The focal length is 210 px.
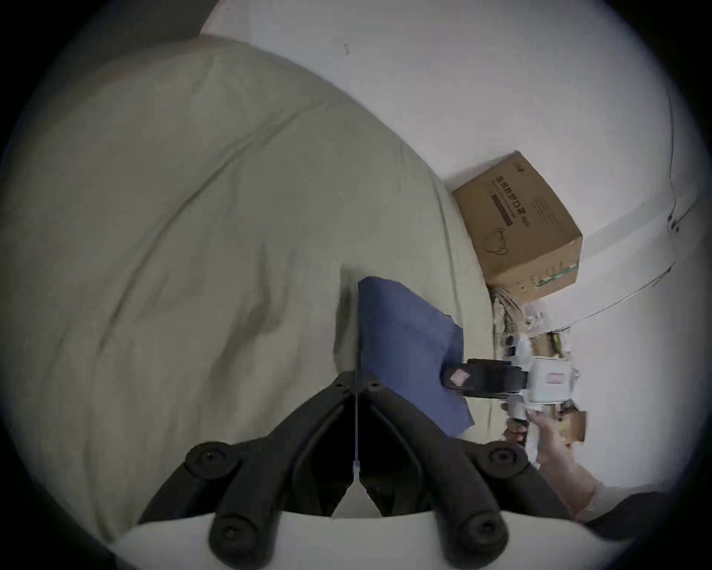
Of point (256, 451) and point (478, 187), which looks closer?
point (256, 451)

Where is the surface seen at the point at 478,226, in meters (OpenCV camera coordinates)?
(0.633, -0.308, 0.949)

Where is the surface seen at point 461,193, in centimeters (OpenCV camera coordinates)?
(63.5, -55.7, 109.1)

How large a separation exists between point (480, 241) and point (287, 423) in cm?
110.6

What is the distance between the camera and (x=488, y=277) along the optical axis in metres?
0.85

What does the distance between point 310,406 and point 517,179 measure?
1294mm

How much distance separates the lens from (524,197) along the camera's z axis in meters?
0.76

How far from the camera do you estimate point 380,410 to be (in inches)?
2.95

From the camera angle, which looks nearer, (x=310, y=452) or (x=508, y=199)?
(x=310, y=452)

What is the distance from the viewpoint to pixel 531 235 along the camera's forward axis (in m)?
0.71

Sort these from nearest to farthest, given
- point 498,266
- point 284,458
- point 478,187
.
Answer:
point 284,458 < point 498,266 < point 478,187

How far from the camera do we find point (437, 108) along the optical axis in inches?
26.15

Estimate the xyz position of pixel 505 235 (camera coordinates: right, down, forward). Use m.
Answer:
(0.702, -0.237, 0.818)

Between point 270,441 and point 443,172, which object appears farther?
point 443,172

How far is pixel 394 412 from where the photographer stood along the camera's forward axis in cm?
7.2

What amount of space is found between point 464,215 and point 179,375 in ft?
4.17

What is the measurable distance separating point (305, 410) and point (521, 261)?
993mm

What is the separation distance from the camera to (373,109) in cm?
69.3

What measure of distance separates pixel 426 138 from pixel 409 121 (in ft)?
0.41

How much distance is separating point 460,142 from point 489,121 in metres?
0.20

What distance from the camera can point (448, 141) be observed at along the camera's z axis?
80.5 centimetres

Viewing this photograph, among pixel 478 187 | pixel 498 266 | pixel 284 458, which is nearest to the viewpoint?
pixel 284 458

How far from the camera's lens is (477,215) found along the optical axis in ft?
3.18
